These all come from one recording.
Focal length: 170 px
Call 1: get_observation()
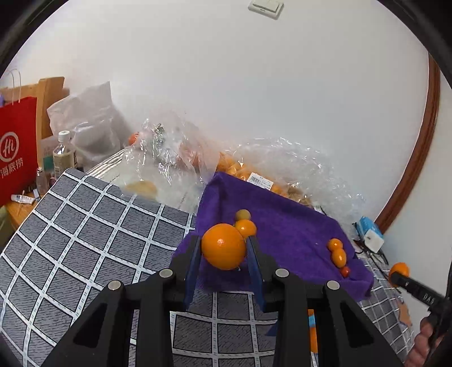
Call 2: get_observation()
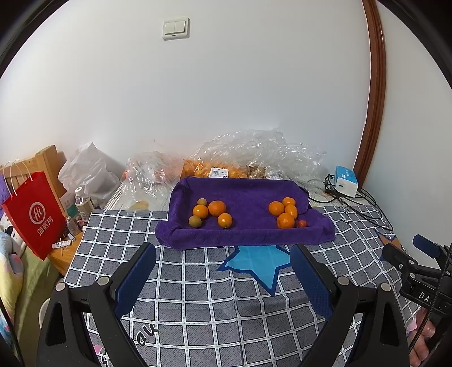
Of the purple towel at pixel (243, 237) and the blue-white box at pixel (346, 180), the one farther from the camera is the blue-white box.
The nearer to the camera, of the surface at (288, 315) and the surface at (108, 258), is the surface at (288, 315).
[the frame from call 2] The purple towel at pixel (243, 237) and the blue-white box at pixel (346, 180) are 455 millimeters apart.
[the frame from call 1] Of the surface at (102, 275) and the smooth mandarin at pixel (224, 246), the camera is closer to the smooth mandarin at pixel (224, 246).
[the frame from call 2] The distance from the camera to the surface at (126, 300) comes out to 62 millimeters.
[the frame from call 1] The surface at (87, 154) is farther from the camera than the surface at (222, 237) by 233 millimeters.
